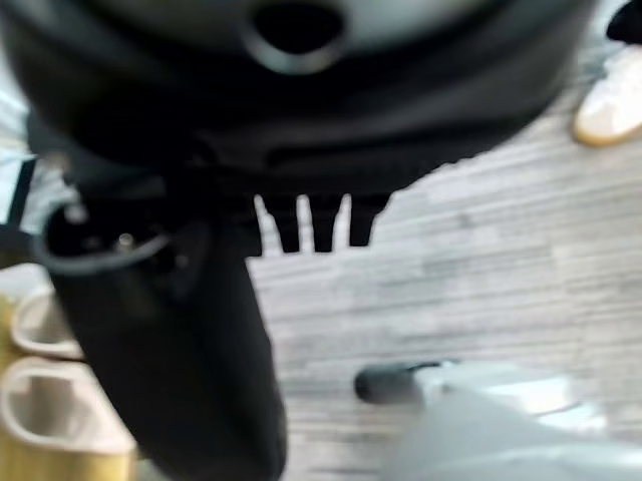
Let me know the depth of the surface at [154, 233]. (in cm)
Estimated at 6.2 cm.

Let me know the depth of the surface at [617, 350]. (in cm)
Estimated at 43.5 cm.

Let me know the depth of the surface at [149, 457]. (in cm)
Estimated at 7.9 cm.

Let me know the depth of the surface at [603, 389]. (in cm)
Estimated at 42.9 cm.

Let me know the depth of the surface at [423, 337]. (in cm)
Estimated at 53.2 cm.

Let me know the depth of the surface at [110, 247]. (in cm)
Estimated at 6.2 cm.

